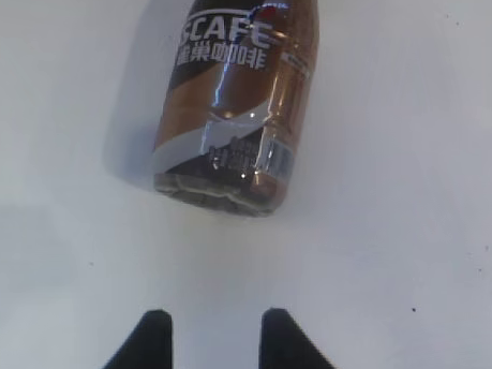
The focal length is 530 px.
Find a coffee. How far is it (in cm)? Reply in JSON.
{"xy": [233, 87], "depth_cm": 19.4}
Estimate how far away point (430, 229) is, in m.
0.265
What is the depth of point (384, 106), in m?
0.265
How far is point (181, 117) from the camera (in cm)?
20.0
